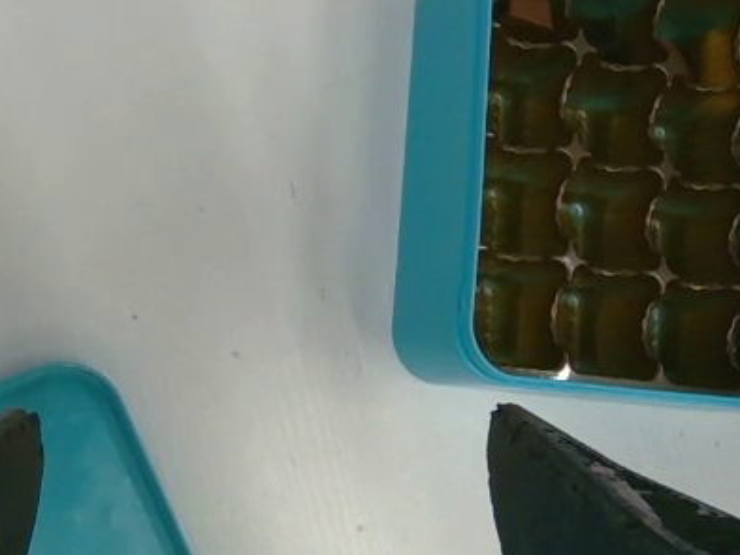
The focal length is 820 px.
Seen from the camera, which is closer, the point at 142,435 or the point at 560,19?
the point at 142,435

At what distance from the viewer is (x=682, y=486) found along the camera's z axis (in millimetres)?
389

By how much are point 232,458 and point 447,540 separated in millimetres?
99

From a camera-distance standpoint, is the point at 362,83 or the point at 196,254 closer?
the point at 196,254

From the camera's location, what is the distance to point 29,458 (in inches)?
5.19

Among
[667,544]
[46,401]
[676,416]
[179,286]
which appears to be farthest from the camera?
[676,416]

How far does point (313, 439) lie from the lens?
1.055ft

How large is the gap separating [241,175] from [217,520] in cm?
13.5

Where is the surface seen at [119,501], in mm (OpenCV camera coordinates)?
(-93, 83, 288)

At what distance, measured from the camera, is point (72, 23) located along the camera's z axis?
11.98 inches

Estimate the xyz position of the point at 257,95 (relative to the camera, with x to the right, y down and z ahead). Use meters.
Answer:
(-0.047, -0.074, 0.330)

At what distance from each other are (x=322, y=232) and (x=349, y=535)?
0.403 ft

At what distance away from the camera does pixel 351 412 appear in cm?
32.9

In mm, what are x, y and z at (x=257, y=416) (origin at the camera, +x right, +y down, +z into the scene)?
(-45, 55, 314)

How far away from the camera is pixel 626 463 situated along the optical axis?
1.243 ft

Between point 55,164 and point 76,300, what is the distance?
0.052 metres

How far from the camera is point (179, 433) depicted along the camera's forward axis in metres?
0.301

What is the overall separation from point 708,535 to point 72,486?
24.6 centimetres

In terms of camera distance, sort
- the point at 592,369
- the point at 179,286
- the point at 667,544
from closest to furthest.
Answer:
1. the point at 667,544
2. the point at 179,286
3. the point at 592,369

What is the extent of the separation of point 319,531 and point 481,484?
74 mm

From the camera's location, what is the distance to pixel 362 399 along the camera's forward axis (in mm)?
332

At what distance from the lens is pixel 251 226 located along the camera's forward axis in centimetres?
32.2
